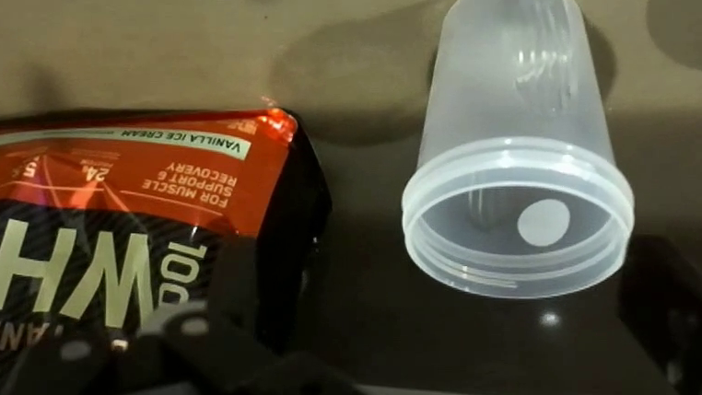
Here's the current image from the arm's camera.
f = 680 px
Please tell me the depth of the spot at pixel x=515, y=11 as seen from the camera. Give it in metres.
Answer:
Along the camera's viewing axis, the spot at pixel x=515, y=11 is 0.319 m out.
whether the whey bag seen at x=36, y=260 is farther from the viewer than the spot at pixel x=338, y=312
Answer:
nope
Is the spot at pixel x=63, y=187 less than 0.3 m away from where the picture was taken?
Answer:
nope
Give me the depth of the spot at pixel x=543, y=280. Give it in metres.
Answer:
The spot at pixel x=543, y=280 has a depth from the camera of 0.309 m.
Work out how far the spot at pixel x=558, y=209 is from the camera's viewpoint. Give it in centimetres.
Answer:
In camera coordinates, the spot at pixel x=558, y=209 has a depth of 30.8 cm.
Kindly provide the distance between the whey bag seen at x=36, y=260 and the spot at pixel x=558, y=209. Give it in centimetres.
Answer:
The whey bag seen at x=36, y=260 and the spot at pixel x=558, y=209 are 28.6 cm apart.
